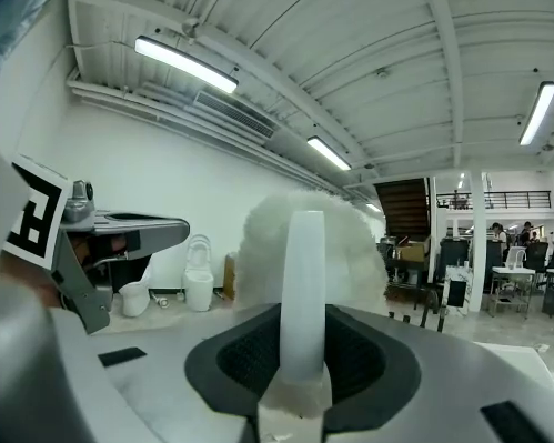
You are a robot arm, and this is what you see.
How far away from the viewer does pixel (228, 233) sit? 304.0 cm
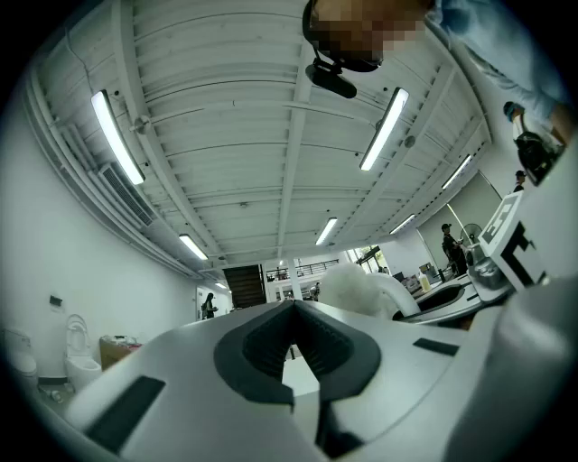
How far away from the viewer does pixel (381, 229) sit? 468.7 cm
